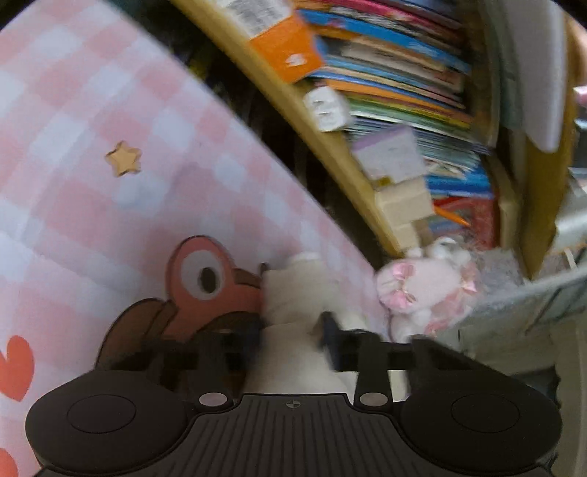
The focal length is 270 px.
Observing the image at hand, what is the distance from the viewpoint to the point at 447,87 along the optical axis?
24.0 centimetres

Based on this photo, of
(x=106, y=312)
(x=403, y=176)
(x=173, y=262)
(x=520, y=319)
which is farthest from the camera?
(x=520, y=319)

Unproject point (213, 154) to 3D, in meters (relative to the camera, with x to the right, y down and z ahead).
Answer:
(-0.052, -0.063, 0.164)

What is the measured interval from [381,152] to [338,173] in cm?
6.8

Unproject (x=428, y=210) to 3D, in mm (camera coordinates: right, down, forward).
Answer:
(185, -59, 343)

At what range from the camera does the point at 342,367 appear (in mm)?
96

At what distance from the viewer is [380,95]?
25.3 cm

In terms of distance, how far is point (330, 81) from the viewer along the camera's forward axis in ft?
0.78

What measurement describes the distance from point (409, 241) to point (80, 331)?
40.9 cm

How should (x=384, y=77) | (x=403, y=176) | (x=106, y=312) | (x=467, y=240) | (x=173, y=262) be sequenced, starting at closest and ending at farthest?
(x=106, y=312), (x=173, y=262), (x=384, y=77), (x=403, y=176), (x=467, y=240)

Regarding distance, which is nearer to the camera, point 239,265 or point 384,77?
point 239,265

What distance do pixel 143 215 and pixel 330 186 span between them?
0.769 ft

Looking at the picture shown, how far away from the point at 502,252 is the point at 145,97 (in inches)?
27.42

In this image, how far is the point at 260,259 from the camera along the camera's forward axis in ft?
0.59

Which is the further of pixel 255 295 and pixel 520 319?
pixel 520 319

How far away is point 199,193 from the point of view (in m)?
0.15

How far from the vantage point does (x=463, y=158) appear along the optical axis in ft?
1.03

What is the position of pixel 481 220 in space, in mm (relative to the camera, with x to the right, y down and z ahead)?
(350, -60, 423)

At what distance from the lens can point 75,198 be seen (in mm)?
84

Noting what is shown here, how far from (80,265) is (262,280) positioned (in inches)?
4.06

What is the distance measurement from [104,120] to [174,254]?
0.08 m

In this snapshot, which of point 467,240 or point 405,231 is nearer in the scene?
point 405,231

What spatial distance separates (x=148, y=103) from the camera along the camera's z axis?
12.4 cm
